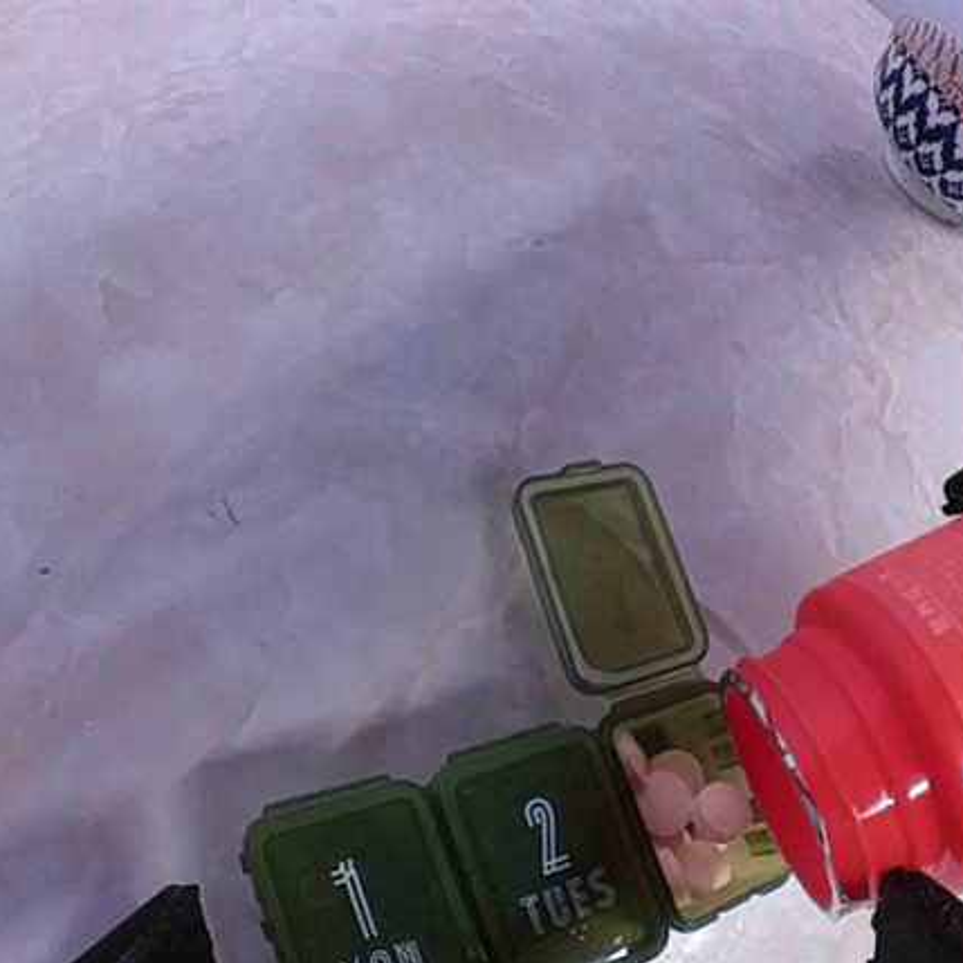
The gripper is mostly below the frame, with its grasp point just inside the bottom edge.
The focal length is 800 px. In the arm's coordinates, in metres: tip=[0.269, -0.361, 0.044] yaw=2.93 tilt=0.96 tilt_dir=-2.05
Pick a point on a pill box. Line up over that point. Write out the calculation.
Pill box: pixel (517, 881)
Spot straight below the gripper: (511, 929)
Offset right in the image ≈ 0.001 m
Offset up in the image ≈ 0.007 m
Image right, in the arm's axes = (cos(yaw), sin(yaw)) = (cos(2.93), sin(2.93)) = (-0.978, 0.210)
Image up, in the arm's axes = (-sin(yaw), cos(yaw)) = (-0.210, -0.978)
Move = offset right × image right + offset up × image up = 0.001 × (-0.978, 0.210) + 0.007 × (-0.210, -0.978) = (-0.002, -0.007) m
Goal = tip + move = (0.269, -0.361) + (-0.002, -0.007) = (0.267, -0.368) m
Length of the move = √((-0.002)² + (-0.007)²) = 0.007 m
Lined up already (within 0.02 m)? 0.007 < 0.02, so yes
